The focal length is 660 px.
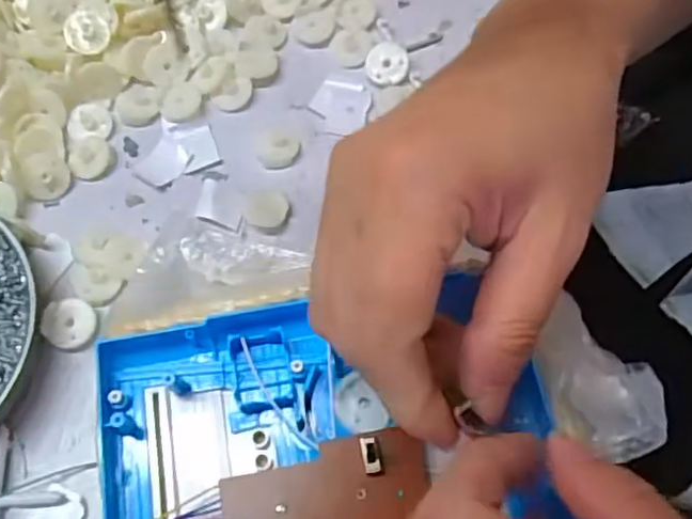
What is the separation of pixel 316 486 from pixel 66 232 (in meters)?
0.179

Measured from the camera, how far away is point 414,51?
364 millimetres

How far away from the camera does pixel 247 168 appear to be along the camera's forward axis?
13.22 inches

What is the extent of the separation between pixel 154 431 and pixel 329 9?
248mm

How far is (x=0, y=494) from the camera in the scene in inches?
10.37

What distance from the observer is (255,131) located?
345 millimetres

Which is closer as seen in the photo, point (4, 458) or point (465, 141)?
point (465, 141)

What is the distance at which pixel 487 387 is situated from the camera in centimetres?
18.6

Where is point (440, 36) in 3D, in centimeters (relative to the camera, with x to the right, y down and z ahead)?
(5.2, -12.3, 36.7)

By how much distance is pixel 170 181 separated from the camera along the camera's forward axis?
1.090ft

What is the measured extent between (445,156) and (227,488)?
0.144 meters

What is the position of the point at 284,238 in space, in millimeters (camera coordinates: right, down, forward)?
(-30, -10, 317)

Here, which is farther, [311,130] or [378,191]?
[311,130]

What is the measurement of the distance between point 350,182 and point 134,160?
0.196 metres

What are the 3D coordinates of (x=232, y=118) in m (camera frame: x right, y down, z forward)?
(-0.060, -0.075, 0.348)

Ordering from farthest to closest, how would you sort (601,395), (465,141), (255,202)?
(255,202)
(601,395)
(465,141)

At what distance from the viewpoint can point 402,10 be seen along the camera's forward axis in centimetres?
37.9

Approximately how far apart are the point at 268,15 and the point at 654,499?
1.013ft

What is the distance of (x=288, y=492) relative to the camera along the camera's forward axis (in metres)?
0.234

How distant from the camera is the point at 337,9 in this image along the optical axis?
37.0 centimetres

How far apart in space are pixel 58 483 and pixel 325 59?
24.9cm

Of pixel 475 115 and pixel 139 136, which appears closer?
pixel 475 115

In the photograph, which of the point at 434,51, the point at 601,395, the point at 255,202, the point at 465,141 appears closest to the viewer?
the point at 465,141
